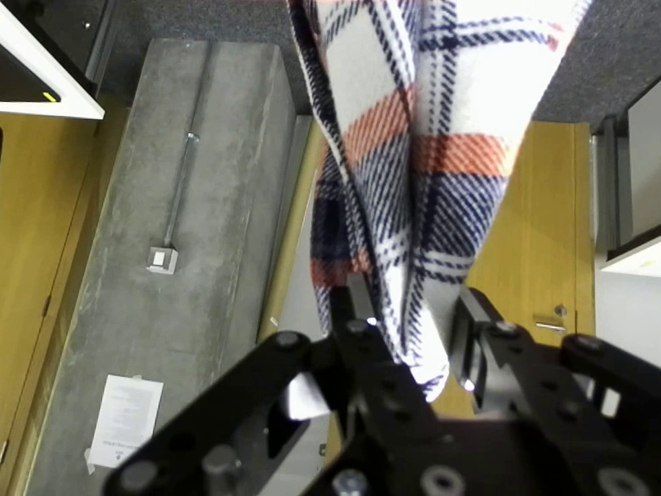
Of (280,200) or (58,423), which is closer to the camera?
(58,423)

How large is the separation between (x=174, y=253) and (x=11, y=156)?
4.608ft

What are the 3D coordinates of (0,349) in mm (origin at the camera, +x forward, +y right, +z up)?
(2174, -1569, -483)

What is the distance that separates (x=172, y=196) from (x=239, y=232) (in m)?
0.32

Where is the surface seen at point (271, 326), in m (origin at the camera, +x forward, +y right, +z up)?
(2.122, -0.268, -0.354)

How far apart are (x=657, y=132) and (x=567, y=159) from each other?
1.289 feet

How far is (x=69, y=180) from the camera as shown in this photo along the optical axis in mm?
2385

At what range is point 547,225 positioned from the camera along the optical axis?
2.18 metres

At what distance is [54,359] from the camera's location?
2149mm

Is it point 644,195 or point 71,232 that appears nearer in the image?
point 644,195

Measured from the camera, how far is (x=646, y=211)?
188.3 cm

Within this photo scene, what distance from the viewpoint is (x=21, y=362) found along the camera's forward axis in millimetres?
2155

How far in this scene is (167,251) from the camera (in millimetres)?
1732

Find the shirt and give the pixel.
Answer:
(429, 171)

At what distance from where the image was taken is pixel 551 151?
7.511 feet

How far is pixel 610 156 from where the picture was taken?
220.4cm

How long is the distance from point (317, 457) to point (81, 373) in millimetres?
1005

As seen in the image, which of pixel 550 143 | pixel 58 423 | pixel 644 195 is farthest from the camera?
pixel 550 143
